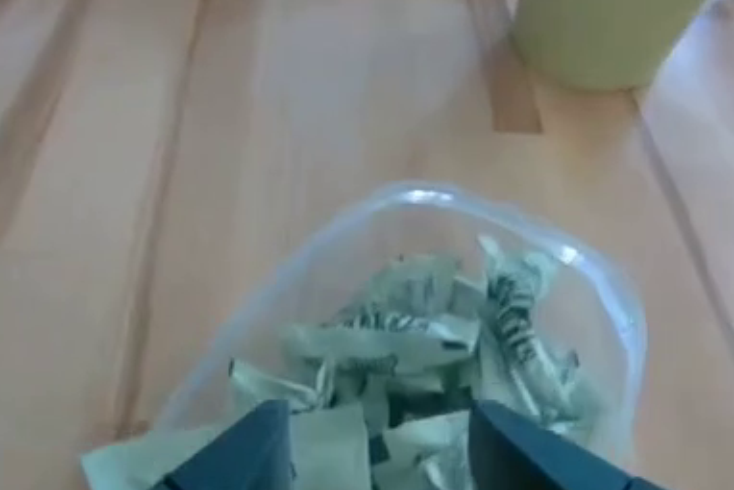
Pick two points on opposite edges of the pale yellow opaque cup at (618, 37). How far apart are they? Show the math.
Real size ≈ 7.3 cm
Endpoints: (513, 37), (679, 37)
Size in pixels = 679 − 513 = 166 px
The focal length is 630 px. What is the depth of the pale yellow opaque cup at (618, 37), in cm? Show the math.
Distance = focal length × real size / size in pixels = 630 × 7.3 / 166 = 27.7 cm
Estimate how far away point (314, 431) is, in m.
0.14
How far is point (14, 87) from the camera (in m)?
0.28
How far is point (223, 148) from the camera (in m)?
0.27
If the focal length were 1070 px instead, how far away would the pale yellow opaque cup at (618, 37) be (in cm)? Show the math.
Distance = focal length × real size / size in pixels = 1070 × 7.3 / 166 = 47.1 cm
